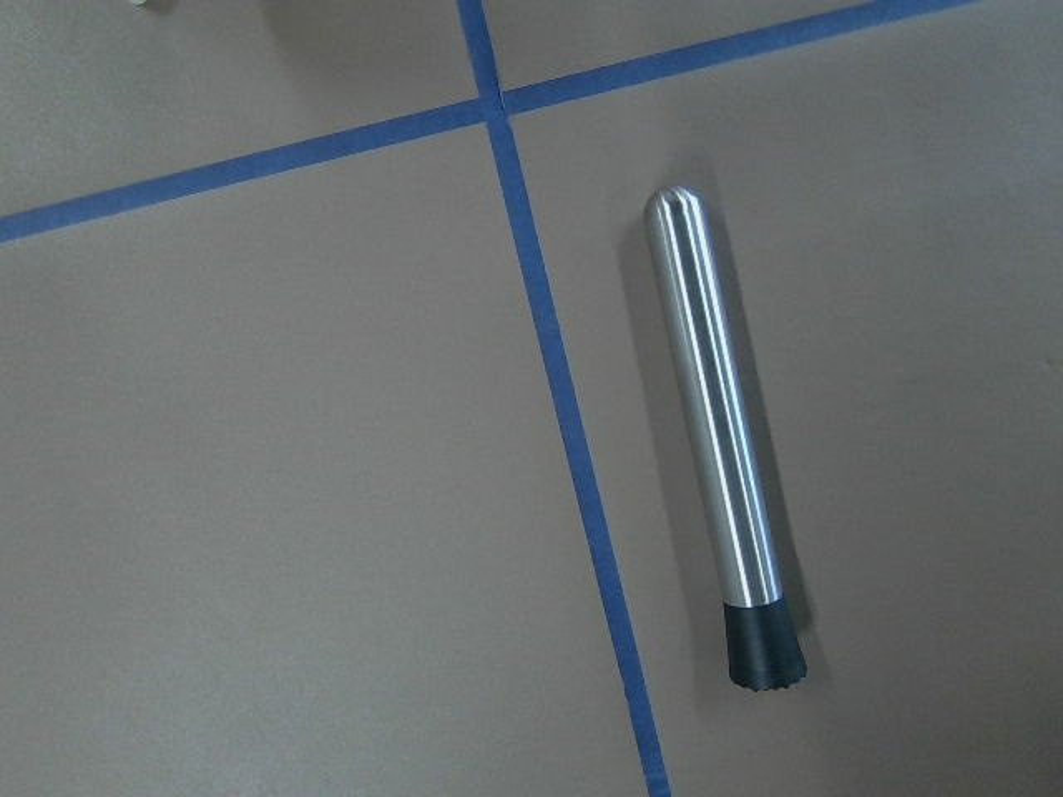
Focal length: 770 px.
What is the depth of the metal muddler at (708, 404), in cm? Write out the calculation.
Physical size ≈ 20.8 cm
Opposite edges: (660, 189), (772, 688)
Size in pixels = sqrt((772 - 660)^2 + (688 - 189)^2) = 511 px
Distance from the camera = focal length * physical size / size in pixels = 770 * 20.8 / 511 = 31.3 cm
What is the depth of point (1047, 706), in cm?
34.7
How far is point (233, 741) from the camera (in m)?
0.342
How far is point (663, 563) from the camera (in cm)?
33.8
